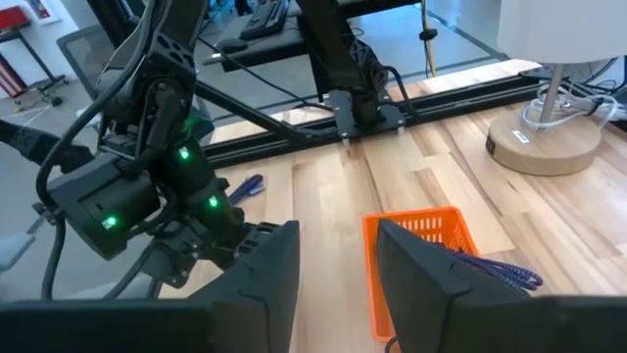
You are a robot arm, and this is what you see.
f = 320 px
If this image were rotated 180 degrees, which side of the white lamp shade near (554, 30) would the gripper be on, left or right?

Right.

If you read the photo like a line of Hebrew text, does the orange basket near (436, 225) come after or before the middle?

Before.

